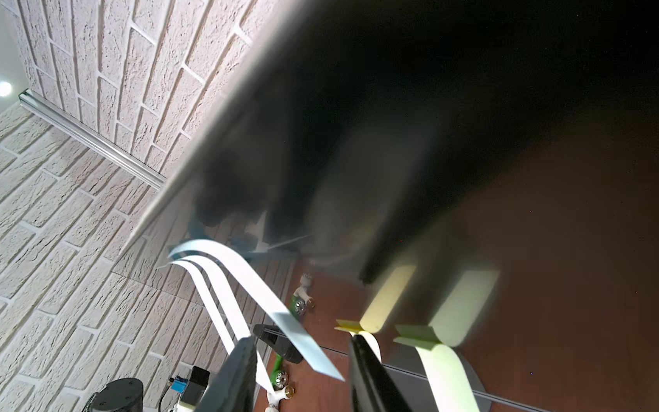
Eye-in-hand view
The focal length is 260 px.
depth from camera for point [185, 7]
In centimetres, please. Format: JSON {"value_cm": 36.0}
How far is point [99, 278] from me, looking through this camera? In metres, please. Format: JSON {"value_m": 0.642}
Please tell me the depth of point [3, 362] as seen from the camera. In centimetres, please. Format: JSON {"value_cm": 50.0}
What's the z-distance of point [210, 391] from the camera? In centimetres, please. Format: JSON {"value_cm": 6.6}
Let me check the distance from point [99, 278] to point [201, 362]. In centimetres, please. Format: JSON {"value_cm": 36.8}
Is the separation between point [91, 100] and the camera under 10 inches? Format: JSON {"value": false}
